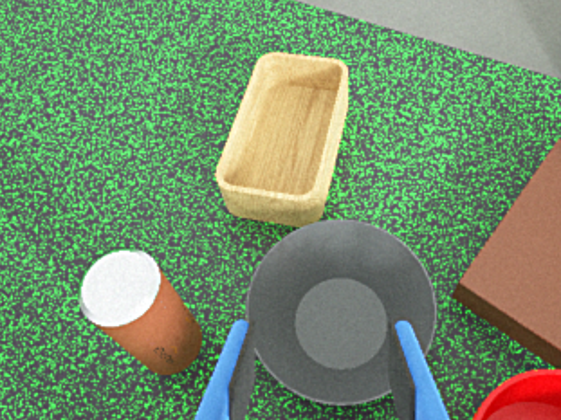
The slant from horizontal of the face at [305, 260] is 52°.
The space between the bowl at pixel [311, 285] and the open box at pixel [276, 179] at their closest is 24 millimeters.
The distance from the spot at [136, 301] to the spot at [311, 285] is 174 millimeters.
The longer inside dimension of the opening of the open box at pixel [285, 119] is 165 millimeters.
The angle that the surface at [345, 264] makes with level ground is 52°.
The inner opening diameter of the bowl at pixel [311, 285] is 144 millimeters.
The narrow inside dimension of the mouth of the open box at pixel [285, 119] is 87 millimeters.
